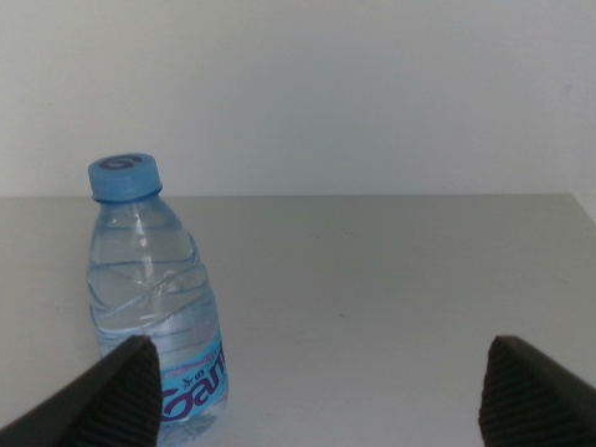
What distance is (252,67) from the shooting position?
1.819 feet

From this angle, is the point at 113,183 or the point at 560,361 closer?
the point at 113,183

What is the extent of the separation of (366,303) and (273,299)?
0.244 ft

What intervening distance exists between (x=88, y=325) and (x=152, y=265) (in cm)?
19.0

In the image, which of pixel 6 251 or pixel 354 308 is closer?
pixel 354 308

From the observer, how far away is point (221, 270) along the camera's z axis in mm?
495

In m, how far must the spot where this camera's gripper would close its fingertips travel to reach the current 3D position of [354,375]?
0.265

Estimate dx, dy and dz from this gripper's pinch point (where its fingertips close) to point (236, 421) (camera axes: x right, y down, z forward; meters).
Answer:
(-0.043, 0.088, 0.222)

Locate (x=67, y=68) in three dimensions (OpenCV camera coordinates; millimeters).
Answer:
(-235, -158, 575)

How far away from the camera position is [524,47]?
20.78 inches

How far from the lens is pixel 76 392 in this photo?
0.089 metres

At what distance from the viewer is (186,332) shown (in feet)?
0.933

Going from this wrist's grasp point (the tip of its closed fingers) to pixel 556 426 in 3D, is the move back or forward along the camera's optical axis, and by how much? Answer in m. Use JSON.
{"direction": "back", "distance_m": 0.030}

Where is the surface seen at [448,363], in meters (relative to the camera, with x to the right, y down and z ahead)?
(0.102, 0.094, 0.381)

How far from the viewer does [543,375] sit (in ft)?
0.315

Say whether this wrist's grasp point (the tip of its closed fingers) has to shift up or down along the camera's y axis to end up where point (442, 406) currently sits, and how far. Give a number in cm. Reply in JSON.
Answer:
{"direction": "down", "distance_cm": 8.1}

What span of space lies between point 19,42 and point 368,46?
349 millimetres

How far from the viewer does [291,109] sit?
0.572m

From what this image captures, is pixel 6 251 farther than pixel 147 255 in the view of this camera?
Yes

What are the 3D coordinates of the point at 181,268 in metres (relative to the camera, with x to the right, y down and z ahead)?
(-0.058, 0.023, 0.282)

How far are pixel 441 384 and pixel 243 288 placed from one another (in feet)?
0.588

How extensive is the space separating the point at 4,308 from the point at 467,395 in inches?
14.19

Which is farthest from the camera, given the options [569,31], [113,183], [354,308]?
[569,31]

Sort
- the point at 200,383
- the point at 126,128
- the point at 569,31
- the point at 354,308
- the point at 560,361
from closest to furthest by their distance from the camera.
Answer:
the point at 200,383 < the point at 560,361 < the point at 354,308 < the point at 569,31 < the point at 126,128

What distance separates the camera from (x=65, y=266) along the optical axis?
510 mm

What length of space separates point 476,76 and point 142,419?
1.685ft

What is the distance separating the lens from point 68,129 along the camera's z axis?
0.610 metres
